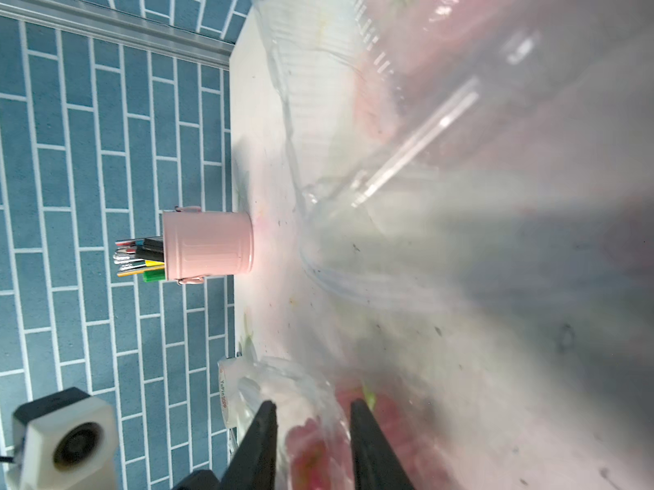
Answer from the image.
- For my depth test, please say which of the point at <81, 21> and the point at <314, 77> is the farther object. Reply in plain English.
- The point at <81, 21> is farther.
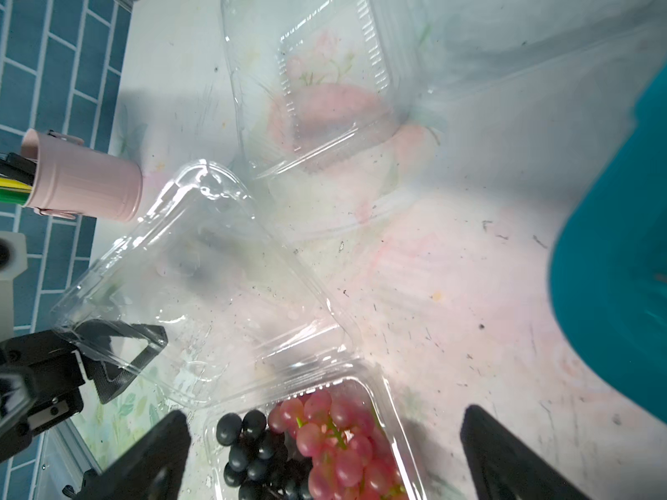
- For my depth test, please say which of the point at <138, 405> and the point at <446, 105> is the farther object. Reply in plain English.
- The point at <138, 405> is farther.
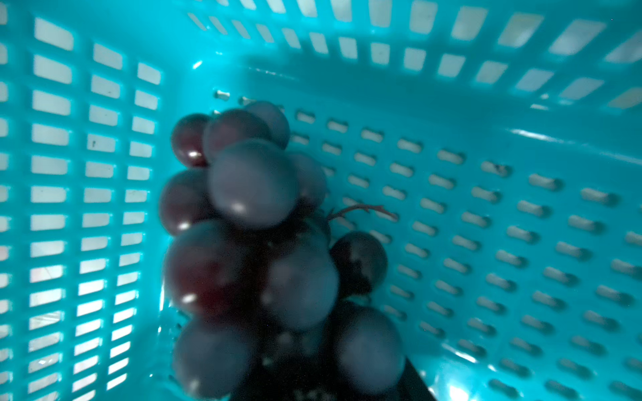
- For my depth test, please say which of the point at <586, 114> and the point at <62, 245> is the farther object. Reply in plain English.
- The point at <62, 245> is farther.
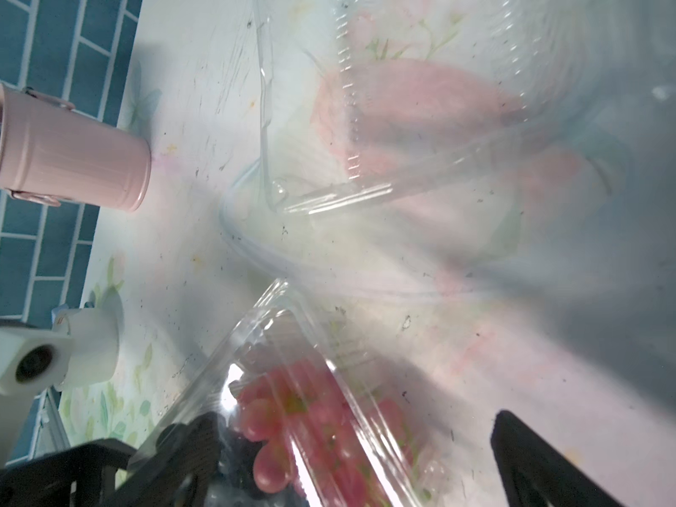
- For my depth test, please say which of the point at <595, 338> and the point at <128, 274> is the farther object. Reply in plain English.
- The point at <128, 274> is farther.
